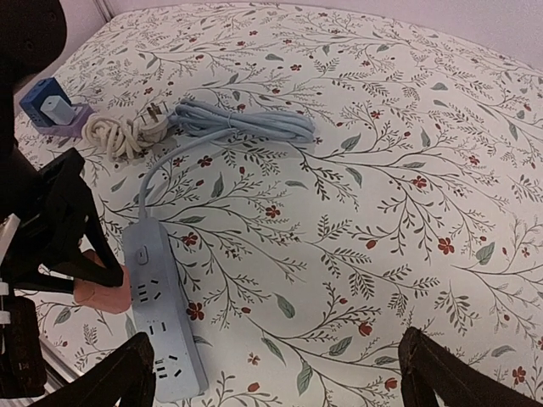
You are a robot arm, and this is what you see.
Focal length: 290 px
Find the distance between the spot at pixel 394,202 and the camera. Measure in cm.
Approximately 28.0 cm
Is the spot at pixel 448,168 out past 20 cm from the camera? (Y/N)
Y
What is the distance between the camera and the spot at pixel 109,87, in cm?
Approximately 44.2 cm
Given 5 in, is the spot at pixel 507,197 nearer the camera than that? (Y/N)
N
